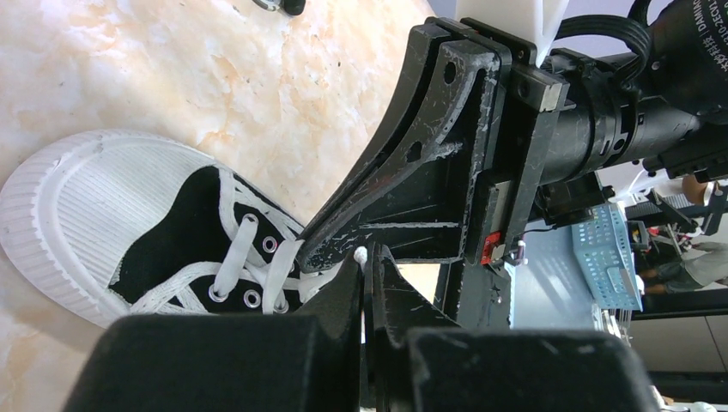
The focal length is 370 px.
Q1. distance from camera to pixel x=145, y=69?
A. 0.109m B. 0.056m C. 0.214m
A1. C.

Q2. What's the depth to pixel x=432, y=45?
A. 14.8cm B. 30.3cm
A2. A.

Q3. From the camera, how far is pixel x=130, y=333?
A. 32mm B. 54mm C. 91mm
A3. A.

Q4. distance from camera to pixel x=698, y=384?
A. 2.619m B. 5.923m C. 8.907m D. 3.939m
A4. A.

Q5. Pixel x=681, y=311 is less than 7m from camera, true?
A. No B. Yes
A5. B.

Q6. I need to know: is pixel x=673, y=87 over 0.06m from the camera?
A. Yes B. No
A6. A.

